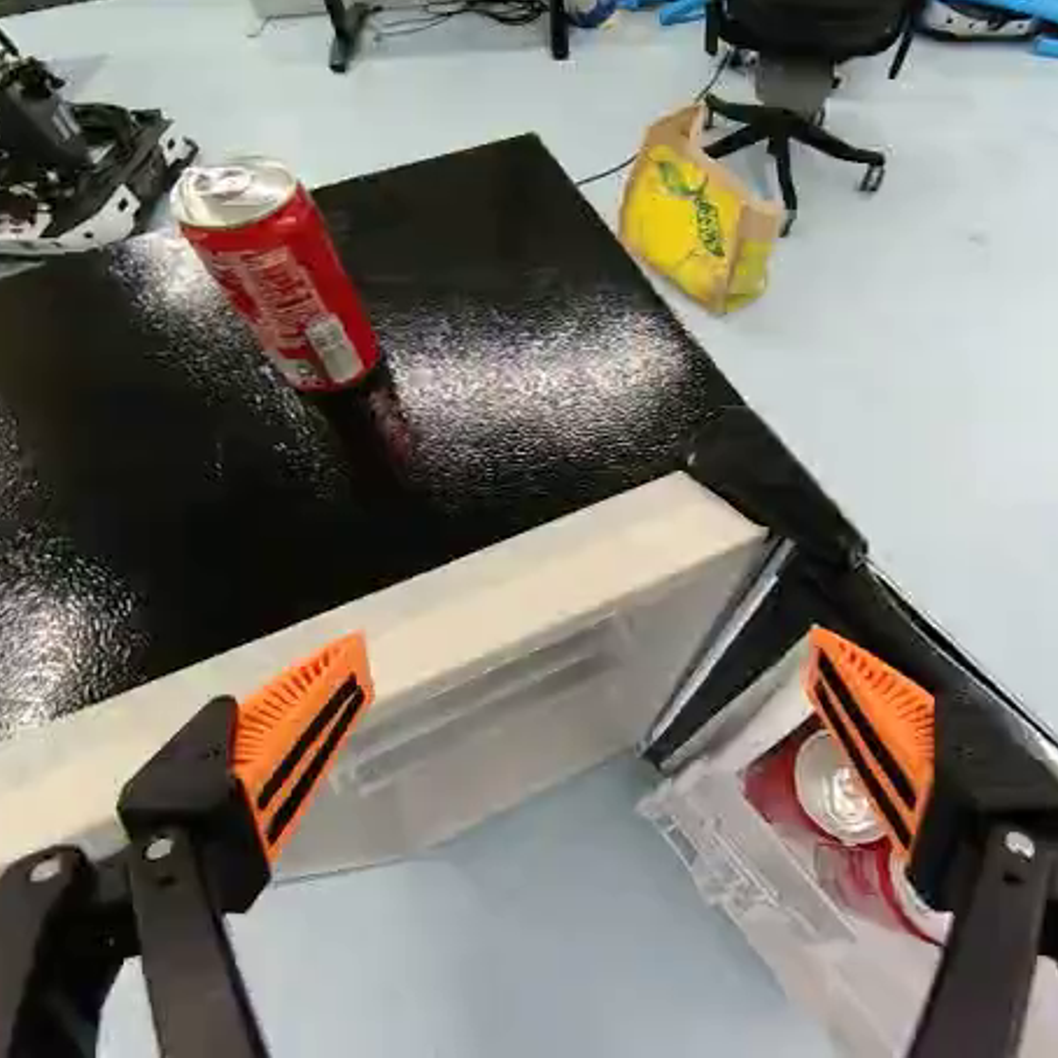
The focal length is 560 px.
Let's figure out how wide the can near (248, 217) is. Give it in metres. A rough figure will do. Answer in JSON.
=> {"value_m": 0.05}
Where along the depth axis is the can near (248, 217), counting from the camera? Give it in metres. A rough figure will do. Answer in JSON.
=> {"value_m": 0.23}
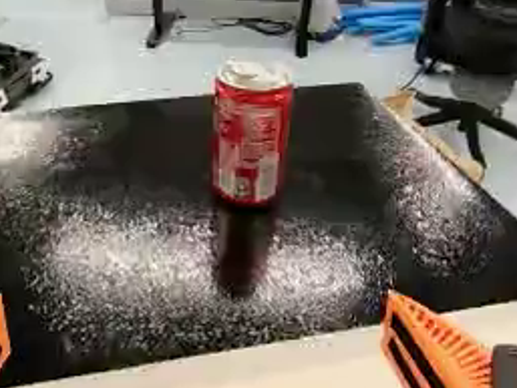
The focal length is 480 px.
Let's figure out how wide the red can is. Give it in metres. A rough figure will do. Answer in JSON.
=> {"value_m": 0.05}
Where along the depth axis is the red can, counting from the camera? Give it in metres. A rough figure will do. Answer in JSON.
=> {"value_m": 0.34}
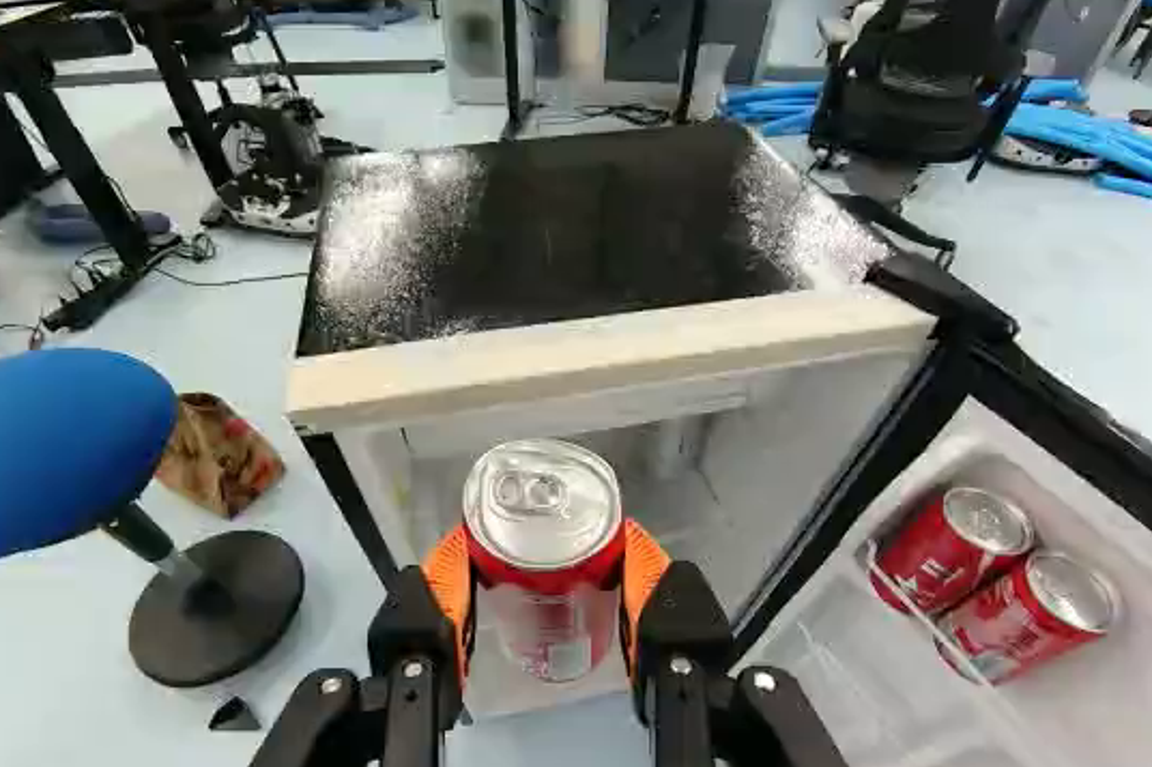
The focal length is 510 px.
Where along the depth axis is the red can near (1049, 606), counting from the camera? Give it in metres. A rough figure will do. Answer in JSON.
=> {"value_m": 0.30}
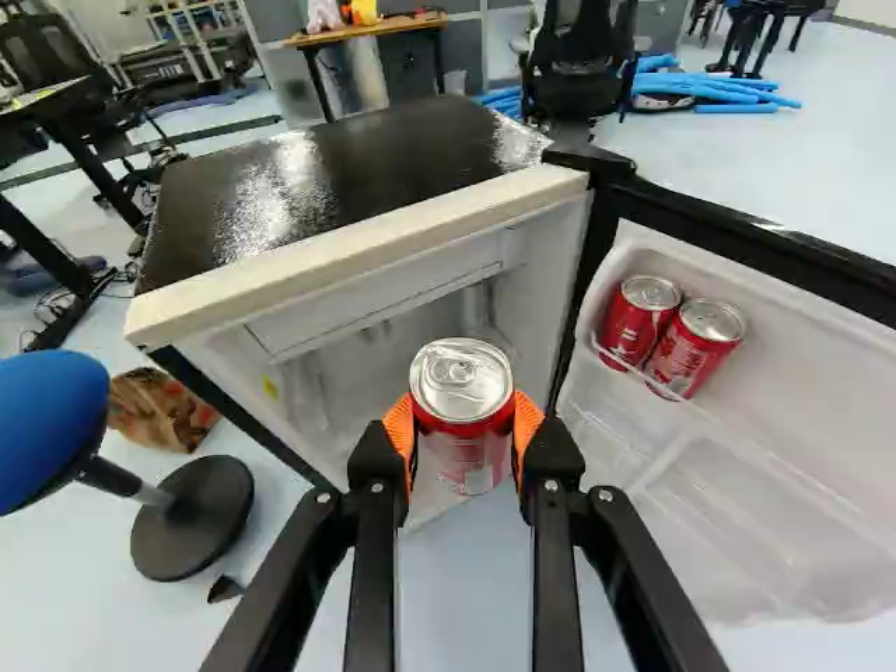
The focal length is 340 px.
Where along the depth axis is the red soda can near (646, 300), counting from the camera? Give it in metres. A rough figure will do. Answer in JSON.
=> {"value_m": 0.32}
